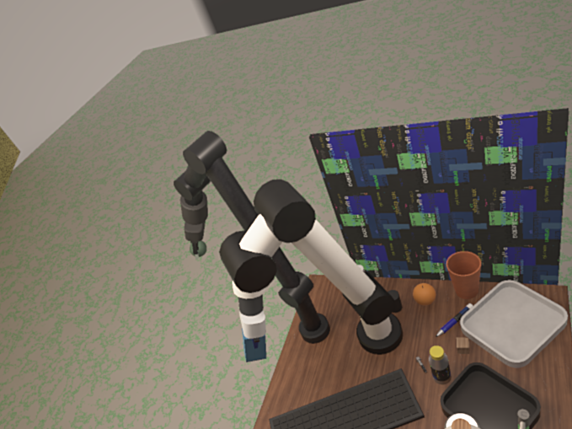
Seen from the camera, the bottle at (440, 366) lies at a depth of 1.08 m.
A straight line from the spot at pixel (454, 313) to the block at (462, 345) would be 0.12 m long.
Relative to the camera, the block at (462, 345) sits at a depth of 1.16 m.
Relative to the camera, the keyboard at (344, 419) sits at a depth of 1.13 m.
